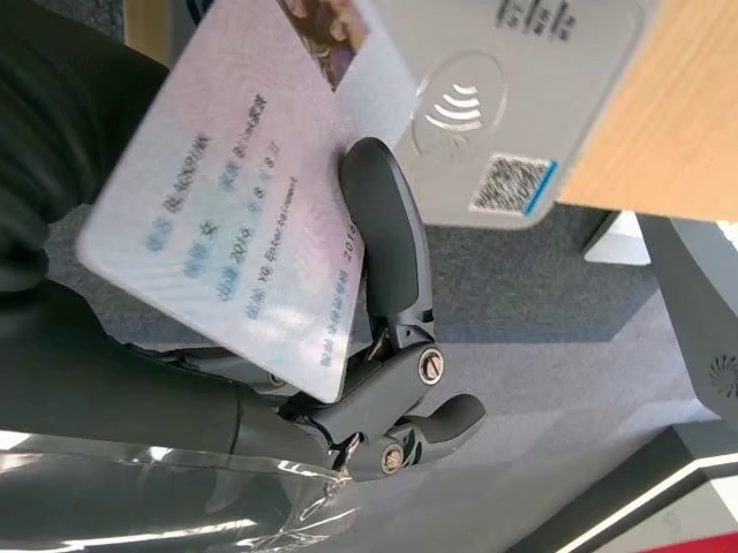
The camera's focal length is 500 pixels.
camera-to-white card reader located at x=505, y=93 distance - 0.14 m
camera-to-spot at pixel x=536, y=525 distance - 4.19 m
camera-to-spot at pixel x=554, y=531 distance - 4.01 m
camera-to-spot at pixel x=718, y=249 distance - 1.22 m
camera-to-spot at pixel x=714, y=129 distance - 0.20 m
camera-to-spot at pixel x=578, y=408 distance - 2.41 m
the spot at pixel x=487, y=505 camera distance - 3.33 m
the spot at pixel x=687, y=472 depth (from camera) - 2.86 m
